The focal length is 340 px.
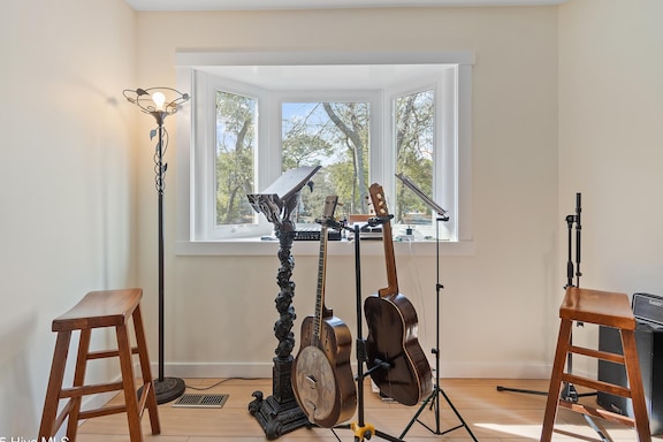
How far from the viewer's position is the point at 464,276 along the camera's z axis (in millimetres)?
2264

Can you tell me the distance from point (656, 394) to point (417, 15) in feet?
8.19

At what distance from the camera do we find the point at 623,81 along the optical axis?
2.01 m

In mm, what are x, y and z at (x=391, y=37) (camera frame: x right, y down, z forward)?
(394, -1197, 2235)

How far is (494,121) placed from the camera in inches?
88.2

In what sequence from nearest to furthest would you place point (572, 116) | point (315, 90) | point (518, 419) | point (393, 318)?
point (393, 318)
point (518, 419)
point (572, 116)
point (315, 90)

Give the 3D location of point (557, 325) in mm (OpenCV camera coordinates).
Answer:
(1478, 681, 2244)

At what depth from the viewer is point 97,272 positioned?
196 cm

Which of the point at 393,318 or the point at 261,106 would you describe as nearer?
the point at 393,318

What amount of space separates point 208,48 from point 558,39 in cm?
228

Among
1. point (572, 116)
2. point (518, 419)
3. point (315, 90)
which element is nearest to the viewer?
point (518, 419)

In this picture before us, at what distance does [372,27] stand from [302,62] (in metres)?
0.51

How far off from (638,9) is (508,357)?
2.21 metres

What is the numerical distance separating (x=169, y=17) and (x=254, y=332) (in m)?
2.15

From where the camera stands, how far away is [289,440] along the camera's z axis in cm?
169

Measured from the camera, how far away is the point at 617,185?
204 centimetres

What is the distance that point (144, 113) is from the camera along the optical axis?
7.53 feet

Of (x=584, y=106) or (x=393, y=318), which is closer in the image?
(x=393, y=318)

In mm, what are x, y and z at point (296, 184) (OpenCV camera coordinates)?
(-173, -179, 1697)

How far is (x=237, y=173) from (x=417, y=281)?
4.95 ft

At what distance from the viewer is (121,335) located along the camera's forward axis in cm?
139

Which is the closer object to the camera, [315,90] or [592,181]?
[592,181]

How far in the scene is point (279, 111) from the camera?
105 inches
